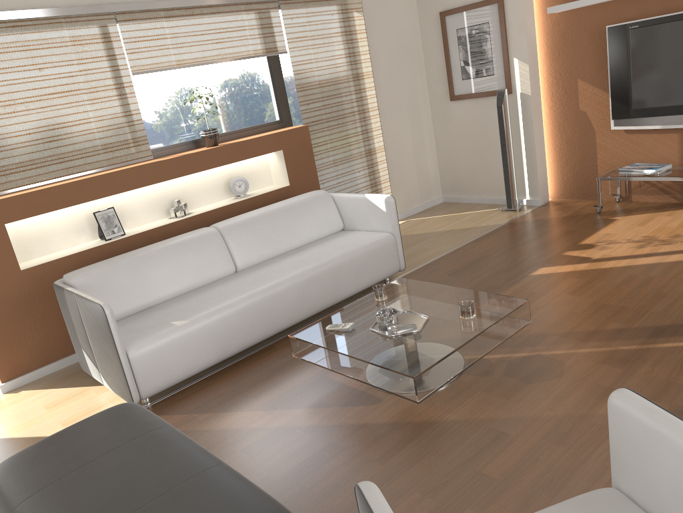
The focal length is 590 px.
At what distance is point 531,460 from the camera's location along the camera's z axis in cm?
232

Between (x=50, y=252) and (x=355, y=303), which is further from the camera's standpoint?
(x=50, y=252)

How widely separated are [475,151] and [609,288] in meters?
2.86

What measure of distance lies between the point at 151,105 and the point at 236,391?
2.55 metres

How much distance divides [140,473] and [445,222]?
4.34m

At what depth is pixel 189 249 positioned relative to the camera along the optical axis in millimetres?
4022

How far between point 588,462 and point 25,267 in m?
3.54

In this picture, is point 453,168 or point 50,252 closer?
point 50,252

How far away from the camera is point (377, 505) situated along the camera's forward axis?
1.28 meters

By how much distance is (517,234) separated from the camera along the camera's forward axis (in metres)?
5.09

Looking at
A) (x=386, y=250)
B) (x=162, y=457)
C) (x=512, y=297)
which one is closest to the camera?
(x=162, y=457)

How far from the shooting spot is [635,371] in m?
2.77

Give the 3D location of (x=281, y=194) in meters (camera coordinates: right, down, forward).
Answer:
(-0.52, -0.54, 5.17)

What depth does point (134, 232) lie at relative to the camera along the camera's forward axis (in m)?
4.40

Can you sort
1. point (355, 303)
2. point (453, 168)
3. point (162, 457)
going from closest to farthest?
point (162, 457) → point (355, 303) → point (453, 168)

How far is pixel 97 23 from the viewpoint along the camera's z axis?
13.4 ft

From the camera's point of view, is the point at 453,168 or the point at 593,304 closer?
the point at 593,304

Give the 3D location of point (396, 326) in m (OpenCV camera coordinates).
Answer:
(0.28, 0.35, 2.98)

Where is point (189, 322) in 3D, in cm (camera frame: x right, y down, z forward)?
(-87, 38, 340)

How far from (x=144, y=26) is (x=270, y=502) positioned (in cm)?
367

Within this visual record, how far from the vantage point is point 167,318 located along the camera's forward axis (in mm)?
3505

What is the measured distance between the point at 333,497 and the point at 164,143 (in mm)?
3383

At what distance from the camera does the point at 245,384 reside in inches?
132
